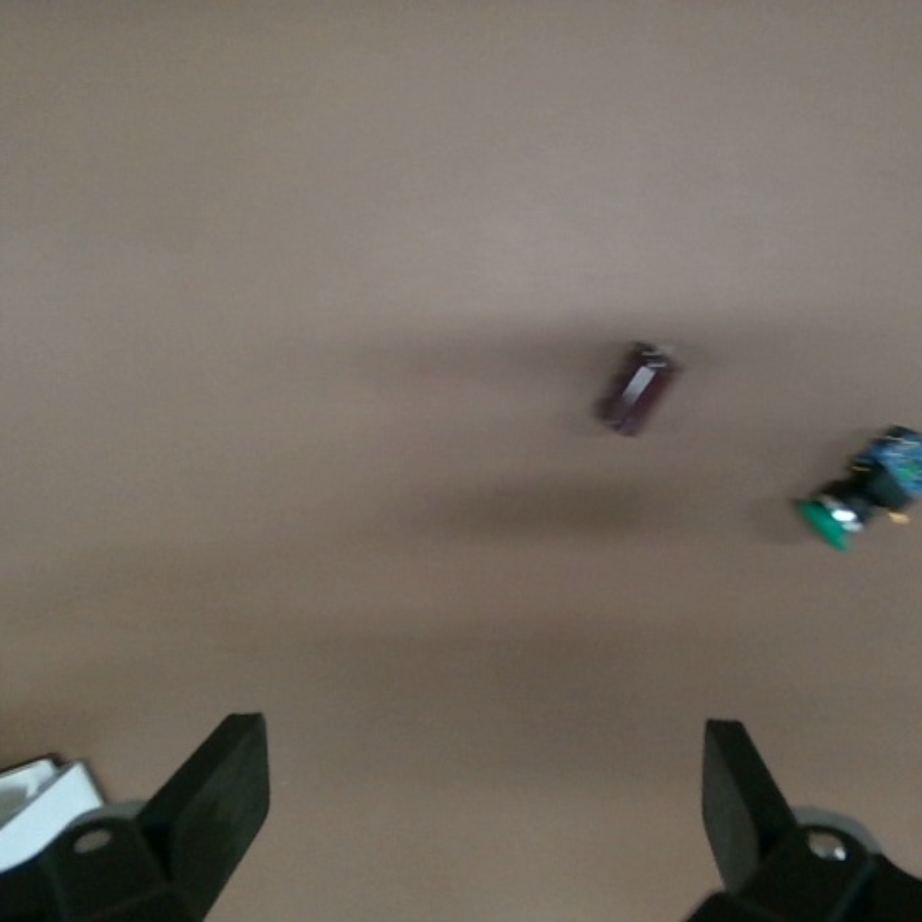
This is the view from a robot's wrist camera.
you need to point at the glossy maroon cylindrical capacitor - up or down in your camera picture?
Looks like up.

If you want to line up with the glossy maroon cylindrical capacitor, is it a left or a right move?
Should be right.

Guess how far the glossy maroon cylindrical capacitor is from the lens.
Around 42.3 cm.

